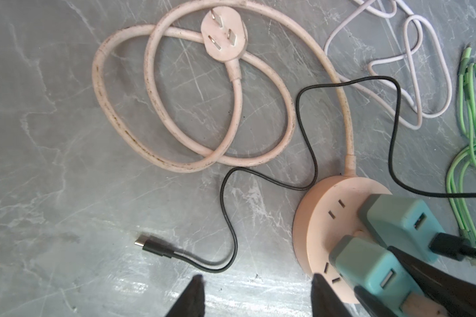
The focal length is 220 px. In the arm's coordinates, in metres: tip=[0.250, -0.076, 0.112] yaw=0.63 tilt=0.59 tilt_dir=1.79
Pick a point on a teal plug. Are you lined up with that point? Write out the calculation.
Teal plug: at (367, 265)
Spot straight below the gripper: (225, 231)
Error right in the picture ≈ 0.075 m
Error up in the picture ≈ -0.007 m
Picture right, in the arm's axes = (cos(yaw), sin(yaw)) = (cos(0.63), sin(0.63)) = (0.808, 0.589)
Picture up, in the arm's axes = (-sin(yaw), cos(yaw)) = (-0.589, 0.808)
Move = error right * picture right + error up * picture up = 0.075 * (0.808, 0.589) + (-0.007) * (-0.589, 0.808) = (0.065, 0.039) m
Target = tip + move = (0.250, -0.076) + (0.065, 0.039) = (0.315, -0.037) m
Length of the move = sqrt(0.065^2 + 0.039^2) = 0.076 m
Lined up (within 0.02 m)? 0.076 >= 0.02, so no
